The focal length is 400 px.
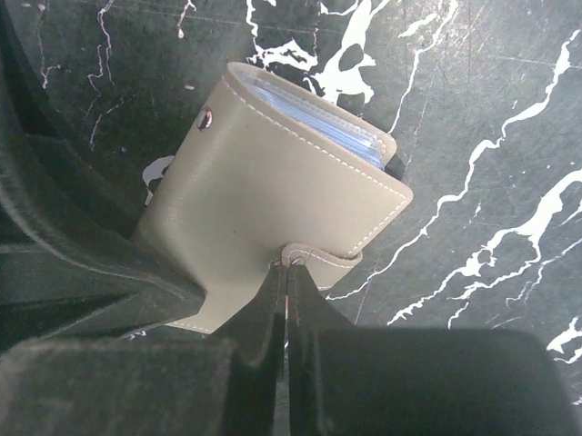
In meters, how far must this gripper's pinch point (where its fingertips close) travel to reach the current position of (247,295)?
0.022

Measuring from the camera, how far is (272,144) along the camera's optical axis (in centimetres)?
12.0

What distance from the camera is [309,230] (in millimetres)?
144

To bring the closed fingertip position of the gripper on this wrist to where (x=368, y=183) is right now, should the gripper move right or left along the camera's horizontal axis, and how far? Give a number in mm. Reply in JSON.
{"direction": "right", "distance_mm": 28}

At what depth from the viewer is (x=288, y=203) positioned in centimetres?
13.5

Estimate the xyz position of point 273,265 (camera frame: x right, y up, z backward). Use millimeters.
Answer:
(-6, -17, -139)

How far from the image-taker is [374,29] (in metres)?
0.128

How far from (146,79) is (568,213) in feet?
0.555

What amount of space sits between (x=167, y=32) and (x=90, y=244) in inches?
3.18

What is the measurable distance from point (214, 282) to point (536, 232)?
131 mm

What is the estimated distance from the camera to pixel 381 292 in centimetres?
18.2

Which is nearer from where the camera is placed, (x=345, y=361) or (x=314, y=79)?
(x=345, y=361)

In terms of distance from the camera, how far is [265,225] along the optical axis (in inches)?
5.49

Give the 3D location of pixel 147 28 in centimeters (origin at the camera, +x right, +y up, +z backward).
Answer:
(-4.9, 6.4, -13.4)

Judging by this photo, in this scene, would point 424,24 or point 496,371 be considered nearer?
point 496,371

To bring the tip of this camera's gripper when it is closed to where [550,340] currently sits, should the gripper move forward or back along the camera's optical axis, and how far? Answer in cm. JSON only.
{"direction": "forward", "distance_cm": 3.8}

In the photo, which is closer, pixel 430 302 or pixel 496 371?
pixel 496 371

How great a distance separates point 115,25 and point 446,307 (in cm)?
17.7

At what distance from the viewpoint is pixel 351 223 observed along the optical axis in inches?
5.73

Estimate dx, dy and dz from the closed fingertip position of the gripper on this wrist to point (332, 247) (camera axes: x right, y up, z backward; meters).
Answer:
(0.017, 0.009, -0.003)

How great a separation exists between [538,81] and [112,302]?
0.156m

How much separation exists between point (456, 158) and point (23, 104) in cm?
13.8

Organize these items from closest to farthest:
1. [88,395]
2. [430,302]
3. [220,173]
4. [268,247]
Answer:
1. [88,395]
2. [220,173]
3. [268,247]
4. [430,302]

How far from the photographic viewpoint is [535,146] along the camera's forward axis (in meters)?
0.142

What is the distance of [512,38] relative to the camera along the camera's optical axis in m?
0.126

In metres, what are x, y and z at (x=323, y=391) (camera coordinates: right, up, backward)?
(0.003, -0.015, -0.033)

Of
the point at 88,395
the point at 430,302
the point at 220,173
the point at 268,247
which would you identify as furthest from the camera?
the point at 430,302
